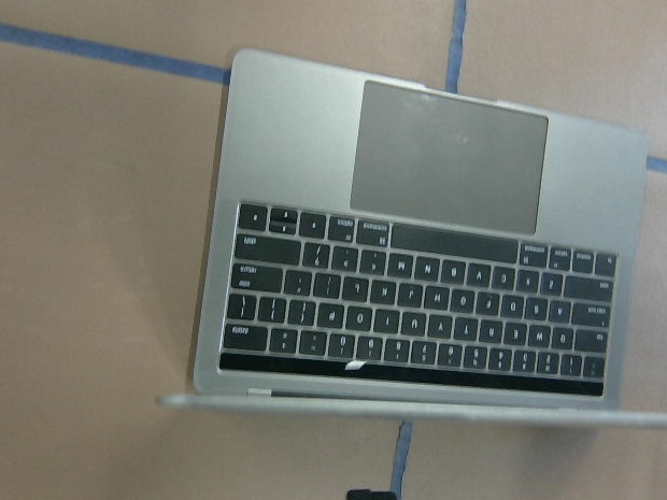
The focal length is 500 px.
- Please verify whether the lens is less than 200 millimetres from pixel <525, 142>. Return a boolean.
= false
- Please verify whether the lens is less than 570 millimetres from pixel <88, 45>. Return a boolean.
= true
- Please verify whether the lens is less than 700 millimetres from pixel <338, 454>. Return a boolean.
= true
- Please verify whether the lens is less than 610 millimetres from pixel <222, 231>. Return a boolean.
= true
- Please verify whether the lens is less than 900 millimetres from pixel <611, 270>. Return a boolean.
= true
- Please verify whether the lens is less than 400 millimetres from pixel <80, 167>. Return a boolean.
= true
